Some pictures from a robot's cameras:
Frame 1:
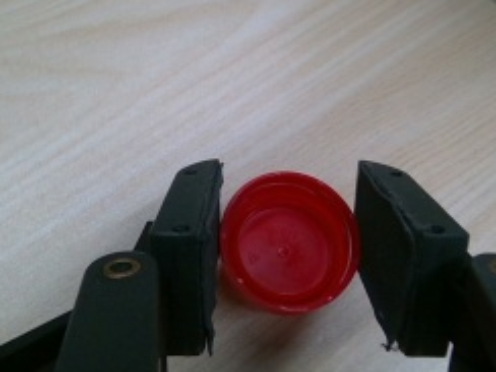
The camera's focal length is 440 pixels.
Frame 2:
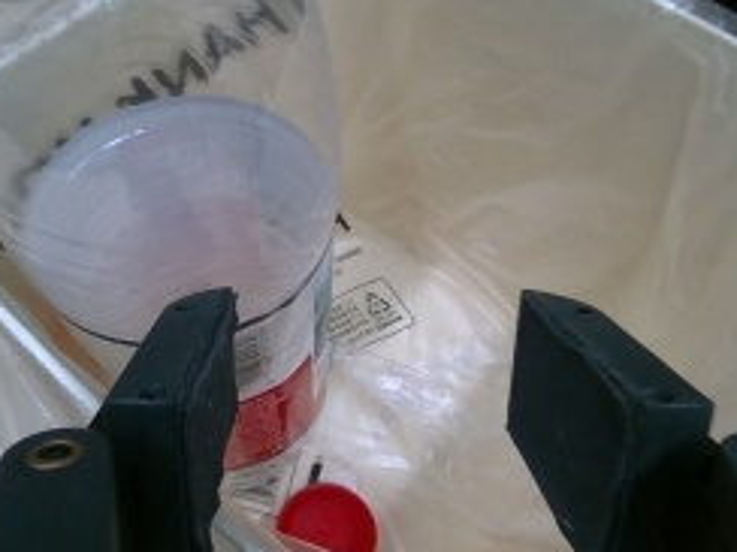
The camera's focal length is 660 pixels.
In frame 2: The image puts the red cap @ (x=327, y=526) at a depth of 21.6 cm.
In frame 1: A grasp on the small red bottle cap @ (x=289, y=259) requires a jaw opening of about 2.8 cm.
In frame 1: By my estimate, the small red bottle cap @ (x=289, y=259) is 9.2 cm from the camera.
